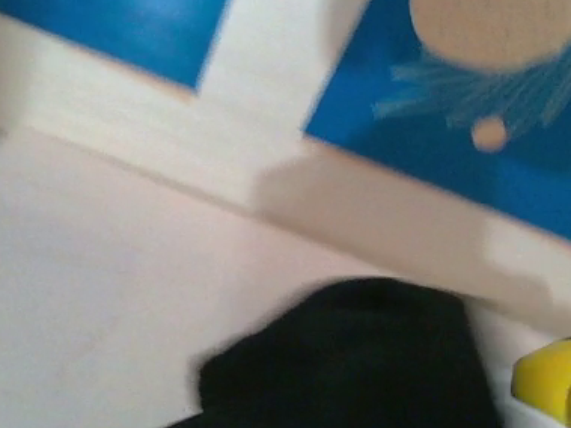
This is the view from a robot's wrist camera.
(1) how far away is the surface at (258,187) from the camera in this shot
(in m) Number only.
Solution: 0.714
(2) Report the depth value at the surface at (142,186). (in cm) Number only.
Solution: 69.0
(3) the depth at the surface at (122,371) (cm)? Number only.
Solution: 50.3
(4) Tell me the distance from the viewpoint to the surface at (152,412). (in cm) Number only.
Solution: 48.8
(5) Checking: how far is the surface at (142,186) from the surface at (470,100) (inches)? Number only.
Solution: 14.9
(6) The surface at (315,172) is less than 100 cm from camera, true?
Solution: yes
